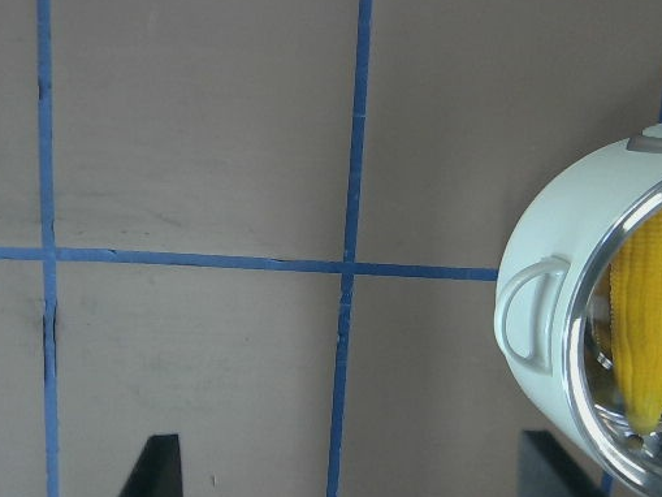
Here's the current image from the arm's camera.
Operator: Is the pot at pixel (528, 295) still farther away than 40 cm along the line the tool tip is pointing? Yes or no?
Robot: no
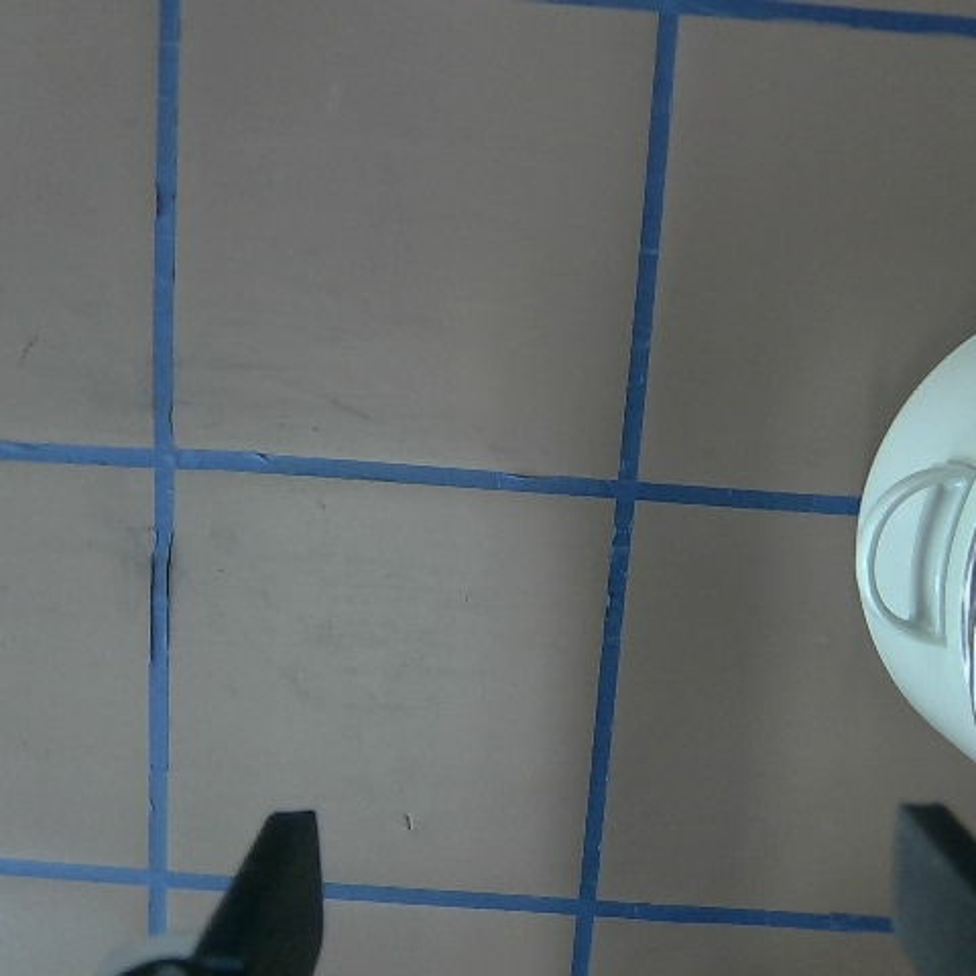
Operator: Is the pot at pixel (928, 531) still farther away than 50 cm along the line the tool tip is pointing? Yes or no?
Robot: no
